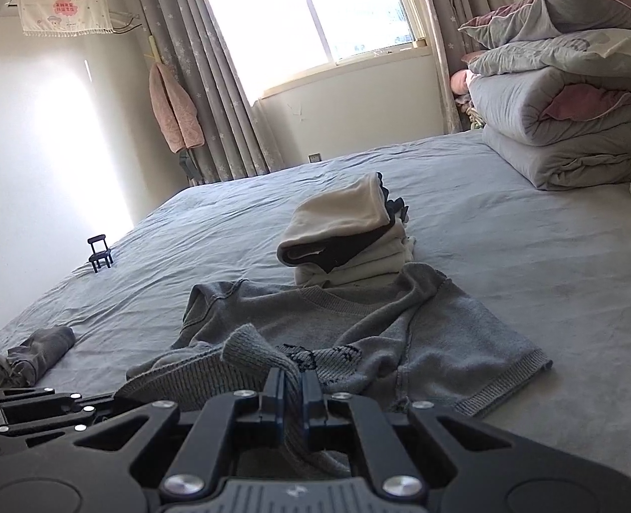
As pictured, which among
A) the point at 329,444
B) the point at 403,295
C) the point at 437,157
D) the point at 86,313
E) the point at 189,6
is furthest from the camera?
the point at 189,6

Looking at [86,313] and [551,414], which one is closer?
[551,414]

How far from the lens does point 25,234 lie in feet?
4.904

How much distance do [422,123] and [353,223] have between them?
2130 mm

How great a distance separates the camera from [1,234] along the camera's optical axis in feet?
4.414

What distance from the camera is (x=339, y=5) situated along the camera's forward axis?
2245mm

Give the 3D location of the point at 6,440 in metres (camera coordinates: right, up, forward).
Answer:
(-0.167, -0.096, 0.130)

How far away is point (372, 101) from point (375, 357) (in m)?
2.392

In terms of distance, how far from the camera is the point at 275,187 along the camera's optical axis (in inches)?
54.27

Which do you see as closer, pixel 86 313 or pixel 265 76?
pixel 86 313

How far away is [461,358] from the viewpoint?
321 mm

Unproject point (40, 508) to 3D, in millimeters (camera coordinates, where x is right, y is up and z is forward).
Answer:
(-44, -39, 37)

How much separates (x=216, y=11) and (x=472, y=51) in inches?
70.65

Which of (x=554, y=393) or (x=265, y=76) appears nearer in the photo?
(x=554, y=393)

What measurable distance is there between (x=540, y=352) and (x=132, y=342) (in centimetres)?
58.1

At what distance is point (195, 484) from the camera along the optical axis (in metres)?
0.052

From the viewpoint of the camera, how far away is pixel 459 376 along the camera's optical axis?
0.980ft

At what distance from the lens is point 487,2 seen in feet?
5.954

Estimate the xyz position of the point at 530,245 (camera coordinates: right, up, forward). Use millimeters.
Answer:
(315, 21, 482)

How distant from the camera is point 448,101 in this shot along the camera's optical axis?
210.6cm

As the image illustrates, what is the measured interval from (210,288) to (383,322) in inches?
10.17

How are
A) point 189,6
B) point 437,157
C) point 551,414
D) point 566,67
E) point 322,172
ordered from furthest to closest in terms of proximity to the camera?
point 189,6 → point 322,172 → point 437,157 → point 566,67 → point 551,414

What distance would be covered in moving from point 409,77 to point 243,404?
2578 millimetres
